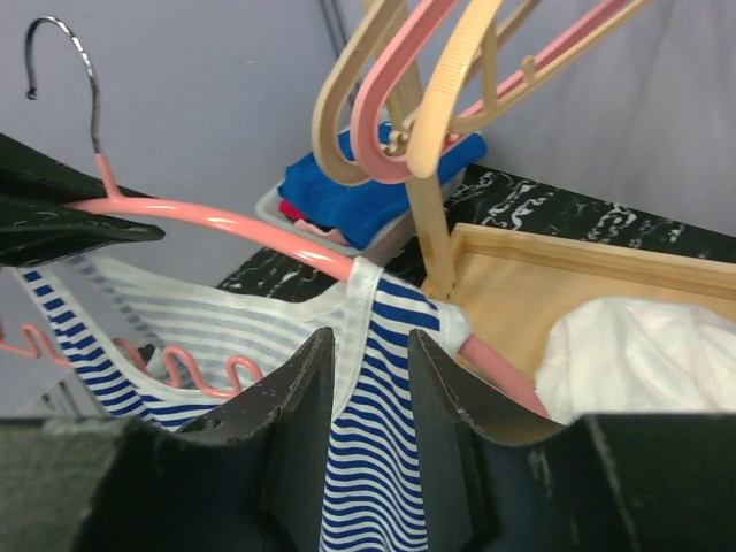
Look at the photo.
How do the point at (128, 191) and the point at (694, 196) compare, which is closer to the camera?
A: the point at (694, 196) B: the point at (128, 191)
B
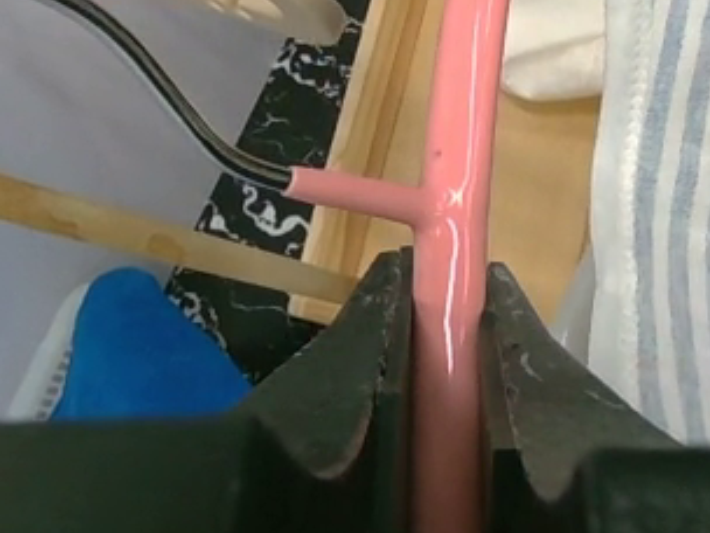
How do the point at (687, 531) and the point at (482, 501) compare, which is closer to the camera?
A: the point at (687, 531) B: the point at (482, 501)
A
